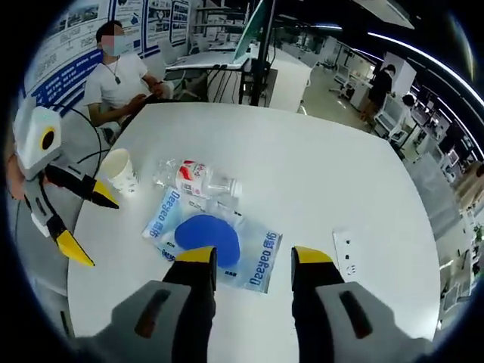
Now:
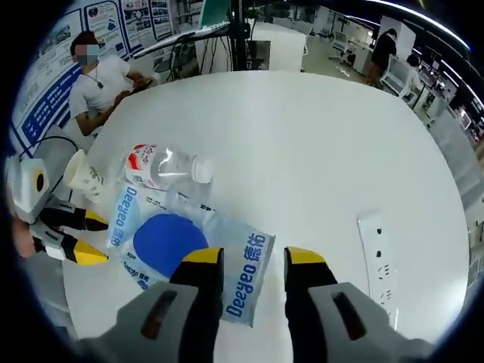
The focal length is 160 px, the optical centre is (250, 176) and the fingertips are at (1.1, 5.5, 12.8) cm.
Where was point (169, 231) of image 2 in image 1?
[208, 228]
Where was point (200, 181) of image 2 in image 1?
[234, 196]
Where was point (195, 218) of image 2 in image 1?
[229, 220]
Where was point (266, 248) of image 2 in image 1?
[277, 241]
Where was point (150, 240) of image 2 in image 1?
[191, 233]
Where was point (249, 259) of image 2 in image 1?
[266, 247]
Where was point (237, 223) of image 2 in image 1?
[258, 225]
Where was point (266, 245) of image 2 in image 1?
[277, 239]
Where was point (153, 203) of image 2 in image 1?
[194, 206]
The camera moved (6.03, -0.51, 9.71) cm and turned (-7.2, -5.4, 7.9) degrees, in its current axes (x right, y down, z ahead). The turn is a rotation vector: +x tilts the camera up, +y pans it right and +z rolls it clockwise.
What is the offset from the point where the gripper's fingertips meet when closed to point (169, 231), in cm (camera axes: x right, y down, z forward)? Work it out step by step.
Match in image 1: (208, 228)
Lens distortion: too large to triangulate
Estimated depth ≈ 15.9 cm
Right of the camera ≈ -9.3 cm
Down from the camera ≈ 6.4 cm
From the fingertips = (right, down, depth) - fingertips = (-9.3, 6.4, 15.9) - (1.1, 5.5, 12.8) = (-10.4, 0.9, 3.1) cm
Between the fingers? no
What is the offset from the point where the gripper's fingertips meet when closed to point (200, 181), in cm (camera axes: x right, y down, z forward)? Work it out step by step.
Match in image 1: (234, 196)
Lens distortion: small
With the camera's turn undone = (234, 196) rotated by (7.2, 5.4, -7.9) degrees = (251, 177)
Parallax in x = 251 - 200 = 51 px
Pixels from centre = 251 - 250 = 1 px
Depth = (focal length * move right - pixels from centre * move ahead) / parallax = (160 * 6.03 - 1 * 9.71) / 51 = (964.8 - 9.71) / 51 = 955.09 / 51 = 18.7 cm
Right of the camera ≈ -6.1 cm
Down from the camera ≈ 0.7 cm
From the fingertips = (right, down, depth) - fingertips = (-6.1, 0.7, 18.7) - (1.1, 5.5, 12.8) = (-7.2, -4.8, 5.9) cm
Between the fingers? no
